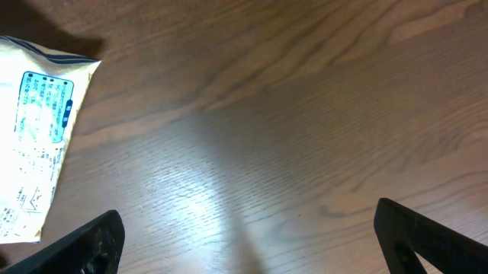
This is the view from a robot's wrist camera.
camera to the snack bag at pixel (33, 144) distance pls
21 centimetres
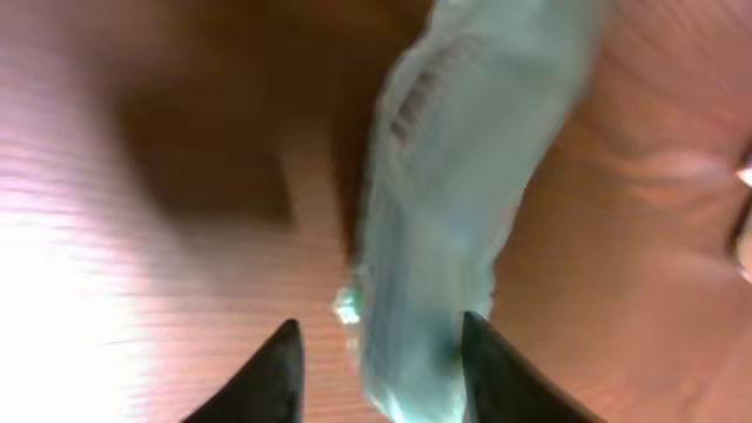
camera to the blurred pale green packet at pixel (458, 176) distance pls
13 centimetres
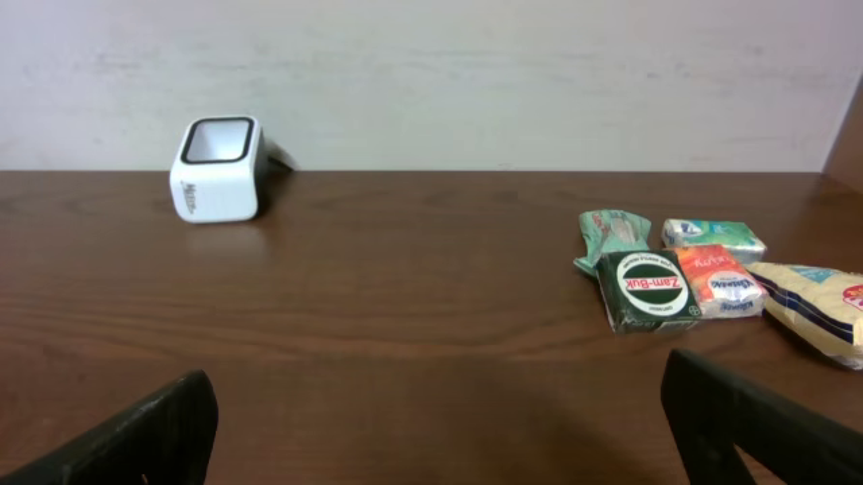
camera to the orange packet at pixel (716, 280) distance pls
35 centimetres
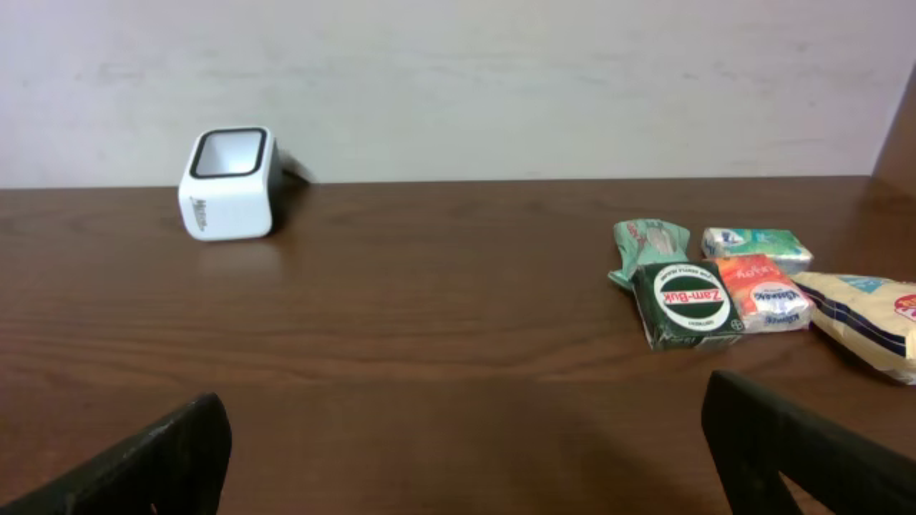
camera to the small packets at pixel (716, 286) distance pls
35 centimetres
